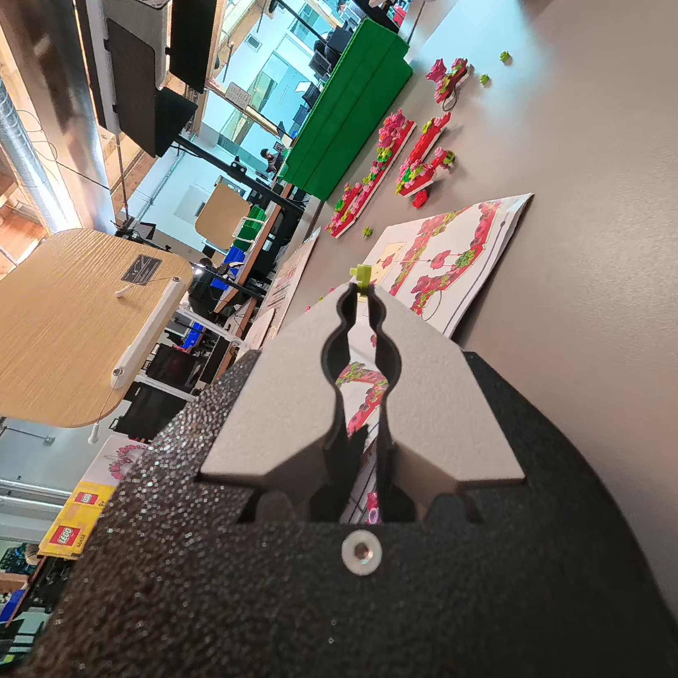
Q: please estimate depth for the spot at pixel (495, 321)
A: 15.7 centimeters.
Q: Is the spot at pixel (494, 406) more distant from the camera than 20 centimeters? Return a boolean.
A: False
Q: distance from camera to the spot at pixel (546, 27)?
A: 22.7 centimeters.
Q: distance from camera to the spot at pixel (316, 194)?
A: 64.5 centimeters.
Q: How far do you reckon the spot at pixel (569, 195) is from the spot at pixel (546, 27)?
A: 18.9 centimeters.
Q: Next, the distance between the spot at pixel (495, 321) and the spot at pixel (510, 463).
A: 10.6 centimeters.
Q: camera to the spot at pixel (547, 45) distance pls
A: 21.6 centimeters.
